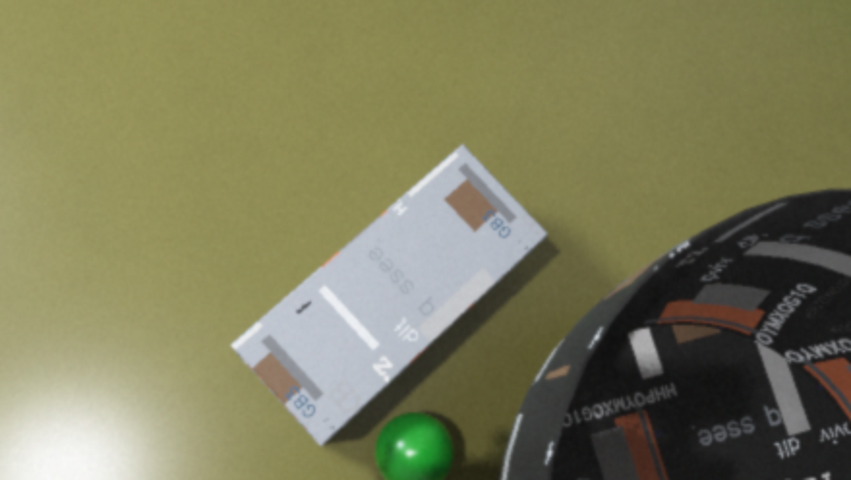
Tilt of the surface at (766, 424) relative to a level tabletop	0°
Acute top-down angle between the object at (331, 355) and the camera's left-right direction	44°
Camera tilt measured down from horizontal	71°
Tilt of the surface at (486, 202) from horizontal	0°
